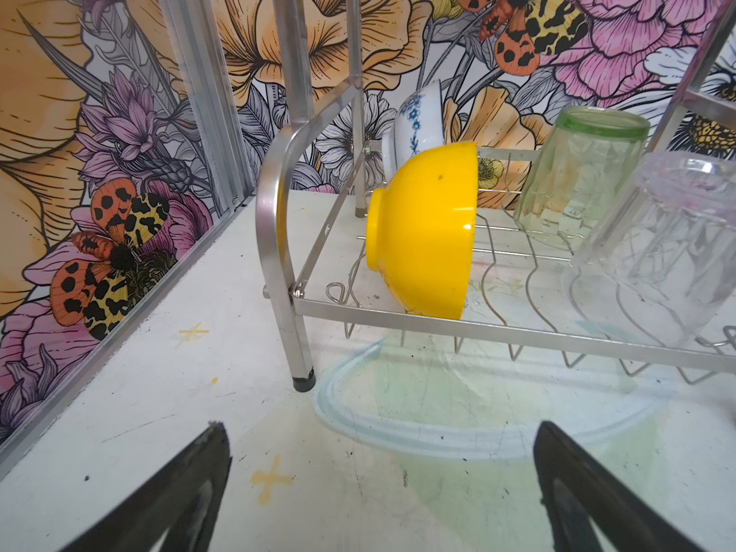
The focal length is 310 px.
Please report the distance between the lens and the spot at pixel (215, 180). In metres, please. 0.454 metres
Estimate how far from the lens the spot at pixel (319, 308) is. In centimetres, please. 17.4 centimetres
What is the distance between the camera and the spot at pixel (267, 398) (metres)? 0.225 metres
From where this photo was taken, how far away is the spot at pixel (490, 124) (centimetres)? 38.2 centimetres
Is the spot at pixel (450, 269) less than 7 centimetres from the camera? no
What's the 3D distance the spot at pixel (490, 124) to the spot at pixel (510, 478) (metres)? 0.361 metres
